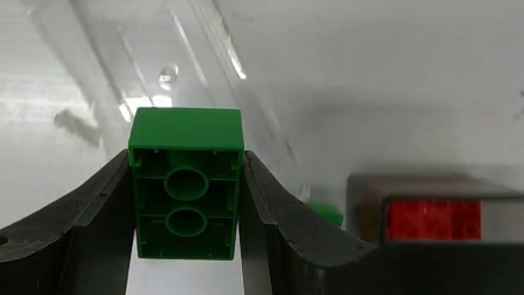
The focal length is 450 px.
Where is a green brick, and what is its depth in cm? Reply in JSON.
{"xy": [186, 152], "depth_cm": 13.0}
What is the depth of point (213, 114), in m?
0.143
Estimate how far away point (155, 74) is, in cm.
26.3
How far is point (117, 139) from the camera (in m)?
0.265
